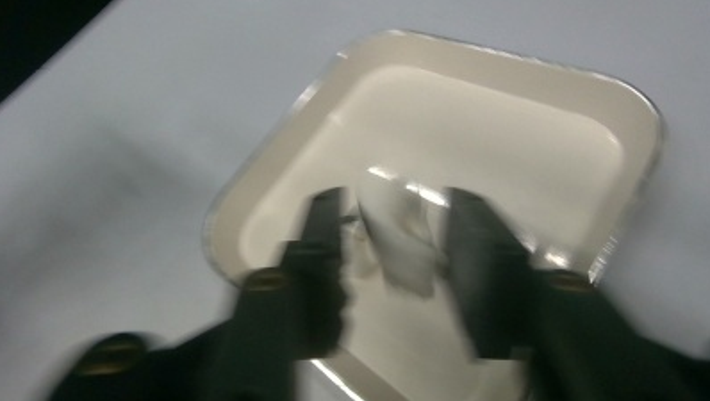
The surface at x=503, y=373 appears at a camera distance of 0.13 m.
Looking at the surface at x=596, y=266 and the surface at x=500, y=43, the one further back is the surface at x=500, y=43.
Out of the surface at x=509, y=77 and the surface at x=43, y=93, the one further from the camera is the surface at x=43, y=93.
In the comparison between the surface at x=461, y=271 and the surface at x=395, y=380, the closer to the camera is the surface at x=461, y=271.
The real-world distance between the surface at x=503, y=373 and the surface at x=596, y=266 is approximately 0.05 m.
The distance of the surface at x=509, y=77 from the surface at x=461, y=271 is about 0.12 m.
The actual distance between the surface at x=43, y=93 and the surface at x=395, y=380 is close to 0.40 m.
